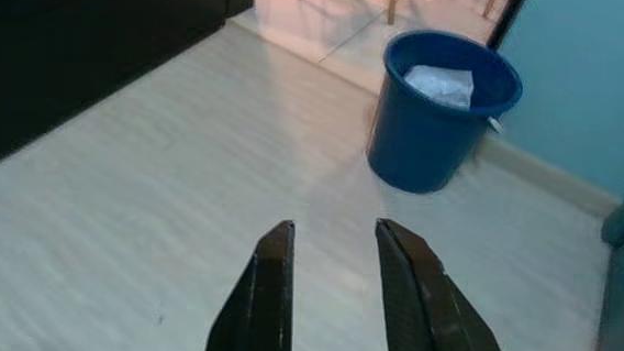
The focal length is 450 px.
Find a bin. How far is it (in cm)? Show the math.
Position in the image: (422, 139)
Endpoints: (371, 166), (477, 44)
Size in pixels = √((477 - 371)² + (166 - 44)²) = 162 px
True size ≈ 35.6 cm
Distance from the camera = focal length · true size / size in pixels = 450 · 35.6 / 162 = 98.9 cm
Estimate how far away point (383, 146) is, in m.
0.993
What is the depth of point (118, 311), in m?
0.786
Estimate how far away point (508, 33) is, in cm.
94.7
